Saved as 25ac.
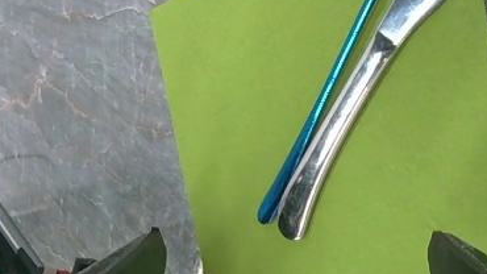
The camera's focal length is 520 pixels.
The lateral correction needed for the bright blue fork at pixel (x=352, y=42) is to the right.
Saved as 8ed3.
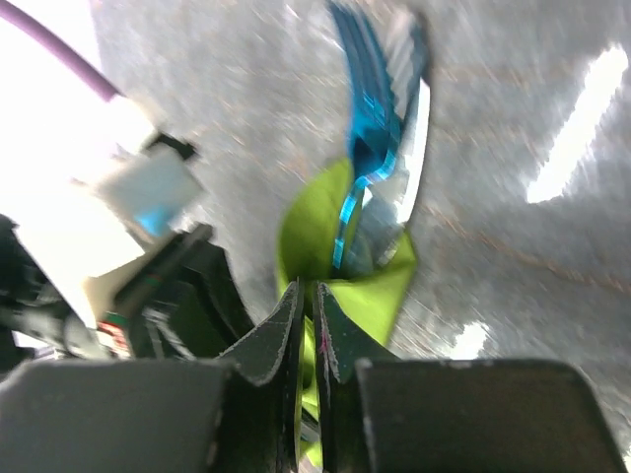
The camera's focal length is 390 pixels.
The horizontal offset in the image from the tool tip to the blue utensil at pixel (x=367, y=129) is 0.021 meters right.
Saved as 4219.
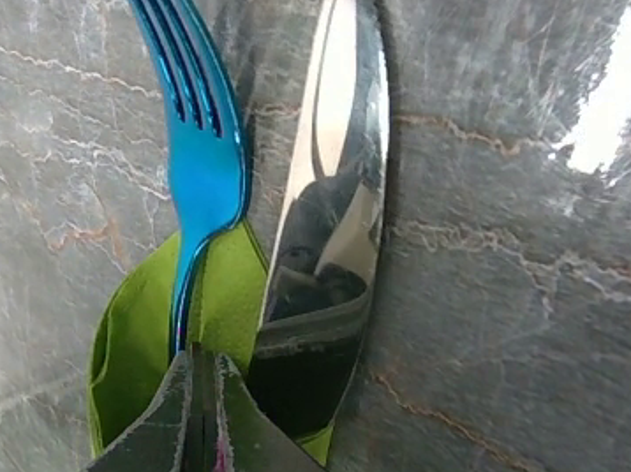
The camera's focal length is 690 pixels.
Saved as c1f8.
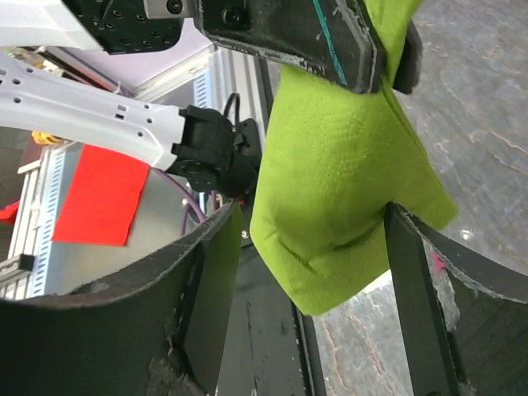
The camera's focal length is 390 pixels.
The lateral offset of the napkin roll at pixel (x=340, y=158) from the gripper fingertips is 0.009 meters right.
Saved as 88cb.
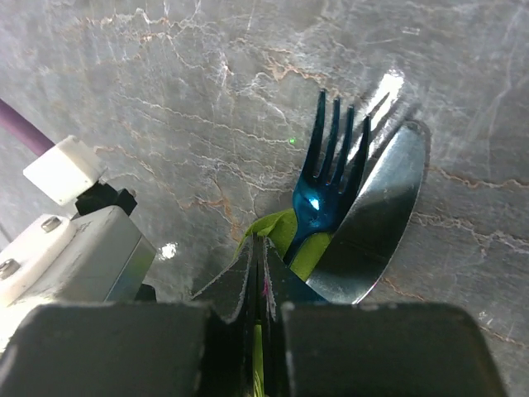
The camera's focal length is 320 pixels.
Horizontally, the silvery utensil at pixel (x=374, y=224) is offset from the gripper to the right.
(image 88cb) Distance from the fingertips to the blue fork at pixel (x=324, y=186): 0.044 meters.
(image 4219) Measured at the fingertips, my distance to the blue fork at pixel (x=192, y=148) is 0.048 meters.
